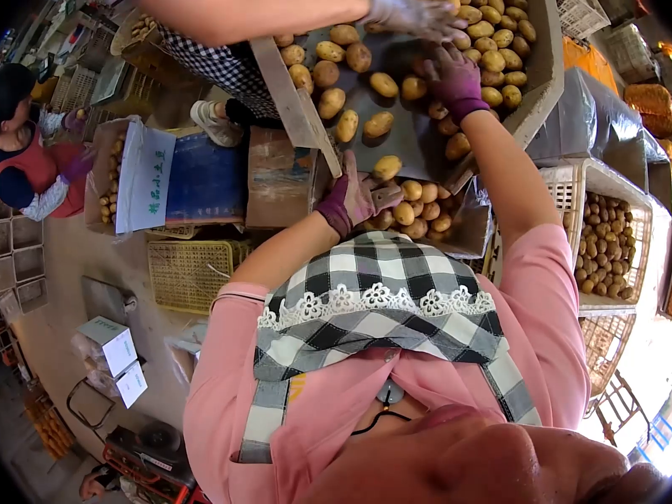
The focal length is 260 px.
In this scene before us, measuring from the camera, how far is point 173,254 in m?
1.09

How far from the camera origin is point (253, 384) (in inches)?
7.03

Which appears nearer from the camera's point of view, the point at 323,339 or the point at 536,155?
the point at 323,339

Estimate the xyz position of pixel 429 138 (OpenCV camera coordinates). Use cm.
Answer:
(18.7, -22.8, 46.2)

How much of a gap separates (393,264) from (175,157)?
1.04 m

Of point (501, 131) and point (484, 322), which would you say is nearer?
point (484, 322)

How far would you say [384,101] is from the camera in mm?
427

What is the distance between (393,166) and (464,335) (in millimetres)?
346

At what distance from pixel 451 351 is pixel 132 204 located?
1.02 metres

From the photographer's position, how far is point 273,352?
198 mm

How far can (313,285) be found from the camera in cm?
24.3

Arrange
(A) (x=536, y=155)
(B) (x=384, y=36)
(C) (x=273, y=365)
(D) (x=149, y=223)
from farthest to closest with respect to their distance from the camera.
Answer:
1. (D) (x=149, y=223)
2. (A) (x=536, y=155)
3. (B) (x=384, y=36)
4. (C) (x=273, y=365)

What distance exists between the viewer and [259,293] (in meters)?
0.30

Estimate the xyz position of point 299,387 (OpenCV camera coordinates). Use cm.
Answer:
(-2.8, 10.1, 17.5)

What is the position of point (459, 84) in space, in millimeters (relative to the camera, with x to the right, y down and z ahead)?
(183, -252, 297)

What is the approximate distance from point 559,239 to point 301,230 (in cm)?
33.8

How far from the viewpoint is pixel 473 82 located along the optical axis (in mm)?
294

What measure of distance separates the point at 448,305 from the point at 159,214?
1.10 metres

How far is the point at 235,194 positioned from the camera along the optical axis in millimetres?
897

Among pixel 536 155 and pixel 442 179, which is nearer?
pixel 442 179

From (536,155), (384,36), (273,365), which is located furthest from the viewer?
(536,155)

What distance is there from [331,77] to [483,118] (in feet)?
0.87

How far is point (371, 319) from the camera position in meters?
0.20
